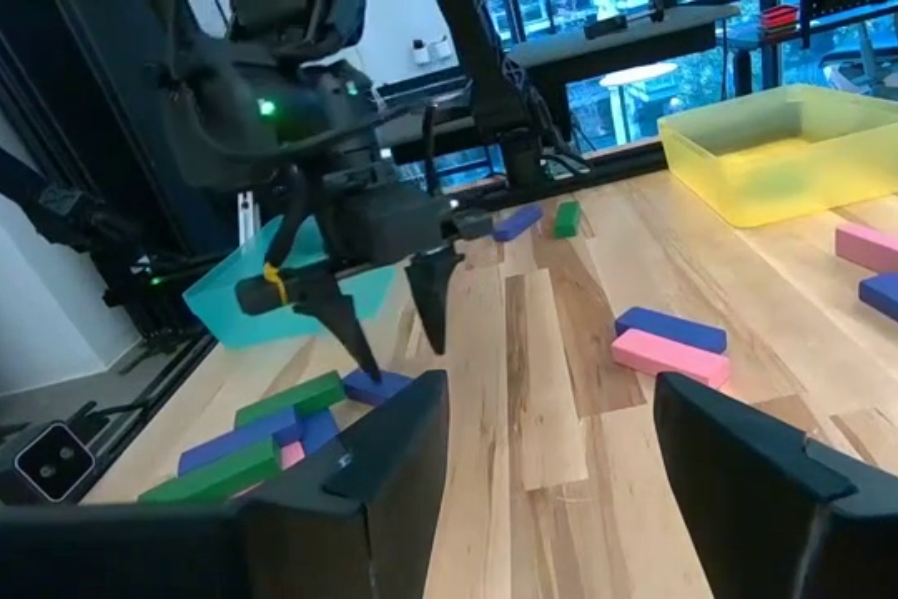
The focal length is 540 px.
**If a text caption were centered exactly between the pink block near 646,351 and the purple-blue block near 280,426, on which side of the caption would the pink block near 646,351 be: right or left? Return JSON.**
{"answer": "right"}

**Swiping on a touchscreen showing this image from the purple-blue block near 280,426 straight over to the pink block near 646,351, would the swipe go right or left? Return JSON.**
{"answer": "right"}

